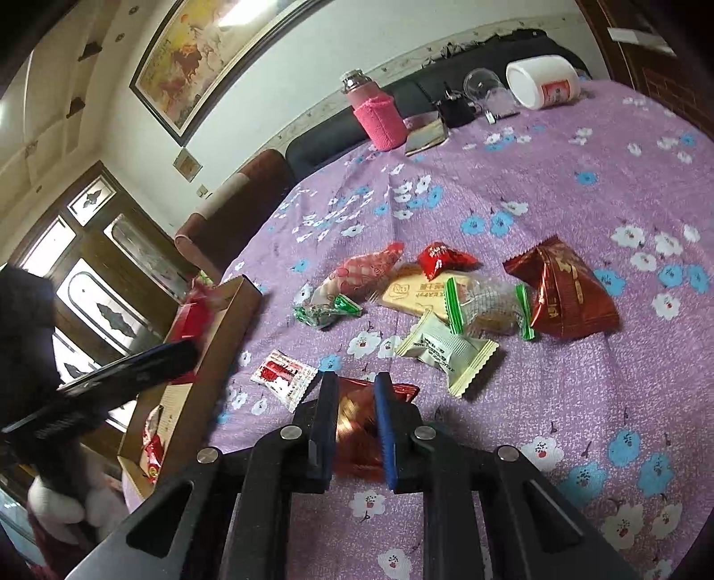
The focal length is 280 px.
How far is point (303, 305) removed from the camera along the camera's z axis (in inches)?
10.76

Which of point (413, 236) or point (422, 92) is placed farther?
point (422, 92)

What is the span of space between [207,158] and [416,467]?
264.4cm

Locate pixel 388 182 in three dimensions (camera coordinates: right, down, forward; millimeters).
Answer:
(48, -169, 339)

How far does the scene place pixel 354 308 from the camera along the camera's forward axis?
220mm

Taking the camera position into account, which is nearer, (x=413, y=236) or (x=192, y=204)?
(x=413, y=236)

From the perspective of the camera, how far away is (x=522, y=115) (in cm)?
28.4

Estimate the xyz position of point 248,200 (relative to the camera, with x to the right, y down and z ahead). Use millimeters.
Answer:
(-639, -656, 1498)

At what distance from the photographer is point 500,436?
10.5 cm

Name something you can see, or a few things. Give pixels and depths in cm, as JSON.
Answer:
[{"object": "red-gold wrapper", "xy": [357, 424], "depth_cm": 12.1}, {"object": "purple desk", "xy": [558, 188], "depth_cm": 17.1}]

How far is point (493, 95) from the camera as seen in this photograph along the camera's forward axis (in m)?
0.321

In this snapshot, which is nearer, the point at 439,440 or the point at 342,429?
the point at 439,440

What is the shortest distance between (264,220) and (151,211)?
236.5 centimetres

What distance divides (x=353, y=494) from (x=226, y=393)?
0.193 m

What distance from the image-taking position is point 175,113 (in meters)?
1.532

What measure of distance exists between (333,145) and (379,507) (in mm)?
1649

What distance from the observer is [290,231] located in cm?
45.6

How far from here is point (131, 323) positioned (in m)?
2.323
